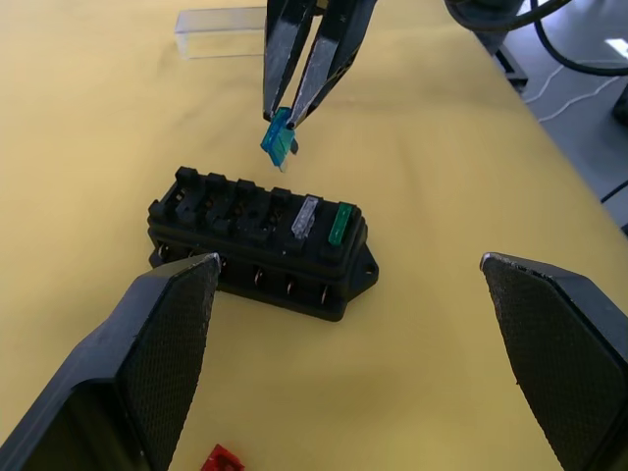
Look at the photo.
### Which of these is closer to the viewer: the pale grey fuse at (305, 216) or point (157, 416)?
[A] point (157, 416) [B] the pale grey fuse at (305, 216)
[A] point (157, 416)

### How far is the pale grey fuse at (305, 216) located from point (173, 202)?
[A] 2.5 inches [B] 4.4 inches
[A] 2.5 inches

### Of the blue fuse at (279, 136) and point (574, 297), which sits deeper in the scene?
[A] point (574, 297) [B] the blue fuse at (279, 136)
[B] the blue fuse at (279, 136)

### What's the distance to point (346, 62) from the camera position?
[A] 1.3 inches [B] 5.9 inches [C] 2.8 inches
[B] 5.9 inches

